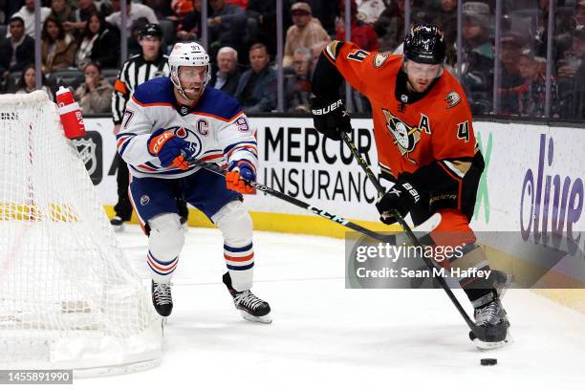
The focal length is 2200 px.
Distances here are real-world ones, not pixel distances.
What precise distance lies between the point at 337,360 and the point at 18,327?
1.06m

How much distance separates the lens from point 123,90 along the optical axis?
13133mm

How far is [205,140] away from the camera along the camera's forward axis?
8.39 m

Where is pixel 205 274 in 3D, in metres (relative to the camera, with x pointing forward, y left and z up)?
(11.06, 0.44, -0.40)

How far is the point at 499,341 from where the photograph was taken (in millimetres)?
7543

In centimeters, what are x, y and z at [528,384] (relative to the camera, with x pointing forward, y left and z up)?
(664, -71, -57)

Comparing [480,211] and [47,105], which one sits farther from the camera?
[480,211]

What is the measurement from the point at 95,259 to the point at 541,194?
2870 millimetres

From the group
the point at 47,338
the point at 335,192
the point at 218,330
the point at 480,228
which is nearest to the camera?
the point at 47,338

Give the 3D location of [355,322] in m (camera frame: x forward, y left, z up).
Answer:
(8.62, -0.25, -0.50)

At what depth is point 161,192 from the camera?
8.23 meters

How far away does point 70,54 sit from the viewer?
16.1 metres

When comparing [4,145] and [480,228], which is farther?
[480,228]

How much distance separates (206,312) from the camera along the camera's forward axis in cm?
911

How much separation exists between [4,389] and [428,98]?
205 cm

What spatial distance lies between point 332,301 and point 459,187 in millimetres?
1916

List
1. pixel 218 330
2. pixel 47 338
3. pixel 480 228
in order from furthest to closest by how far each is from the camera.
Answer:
pixel 480 228, pixel 218 330, pixel 47 338

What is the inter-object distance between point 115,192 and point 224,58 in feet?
4.29

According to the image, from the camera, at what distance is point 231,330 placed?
8.35 metres

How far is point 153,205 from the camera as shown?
817cm

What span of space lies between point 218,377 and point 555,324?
2025 mm

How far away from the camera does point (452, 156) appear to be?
25.1 feet

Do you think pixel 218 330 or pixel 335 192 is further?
pixel 335 192
